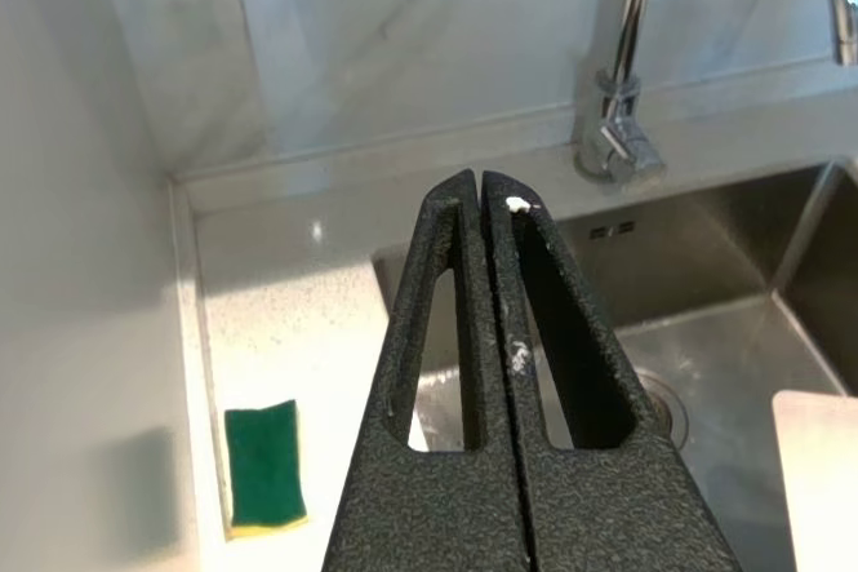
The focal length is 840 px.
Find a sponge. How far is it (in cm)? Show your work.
Location: (259, 430)
Edges: (257, 410), (269, 531)
Size in pixels = √((269 − 257)² + (531 − 410)²) = 122 px
Physical size ≈ 9.2 cm
Depth = focal length × physical size / size in pixels = 840 × 9.2 / 122 = 63.3 cm
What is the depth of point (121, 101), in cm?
61.1
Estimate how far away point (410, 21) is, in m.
0.723
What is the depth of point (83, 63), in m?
0.509
